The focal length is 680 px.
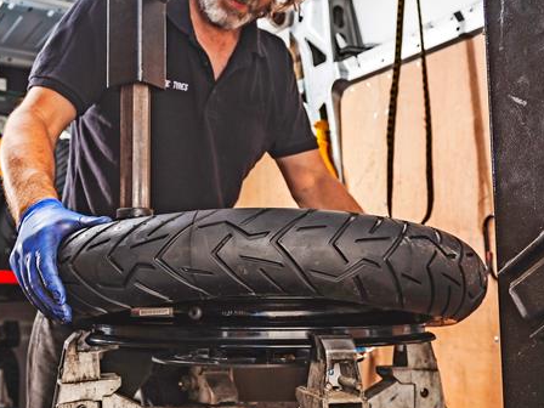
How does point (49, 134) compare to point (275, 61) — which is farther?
point (275, 61)

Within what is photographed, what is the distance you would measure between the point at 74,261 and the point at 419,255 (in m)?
0.38

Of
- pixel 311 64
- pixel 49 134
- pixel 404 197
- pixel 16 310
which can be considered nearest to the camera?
pixel 49 134

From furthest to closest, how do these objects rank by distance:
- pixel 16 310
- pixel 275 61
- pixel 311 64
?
pixel 16 310 > pixel 311 64 > pixel 275 61

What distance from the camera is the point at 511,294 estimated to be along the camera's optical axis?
2.21 ft

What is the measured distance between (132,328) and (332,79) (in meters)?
1.71

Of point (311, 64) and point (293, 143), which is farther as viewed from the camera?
point (311, 64)

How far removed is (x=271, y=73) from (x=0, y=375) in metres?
2.04

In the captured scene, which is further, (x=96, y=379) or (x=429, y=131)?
(x=429, y=131)

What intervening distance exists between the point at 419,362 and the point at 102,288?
49cm

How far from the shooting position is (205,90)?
1502mm

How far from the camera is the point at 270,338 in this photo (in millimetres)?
758

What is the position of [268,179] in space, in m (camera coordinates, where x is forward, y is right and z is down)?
(2.82, -0.02, -0.10)

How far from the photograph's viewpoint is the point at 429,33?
205cm

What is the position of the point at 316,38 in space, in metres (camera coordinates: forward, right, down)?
(2.51, 0.16, -0.60)

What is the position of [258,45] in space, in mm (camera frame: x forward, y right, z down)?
(1641, -35, -379)

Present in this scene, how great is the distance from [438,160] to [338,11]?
2.56ft

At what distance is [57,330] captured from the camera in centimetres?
136

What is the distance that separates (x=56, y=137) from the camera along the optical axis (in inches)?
48.6

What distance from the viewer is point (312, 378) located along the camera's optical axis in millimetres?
717

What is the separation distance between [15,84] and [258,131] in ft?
7.95

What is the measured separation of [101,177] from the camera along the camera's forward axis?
1.37 meters

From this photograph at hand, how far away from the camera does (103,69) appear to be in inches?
52.7
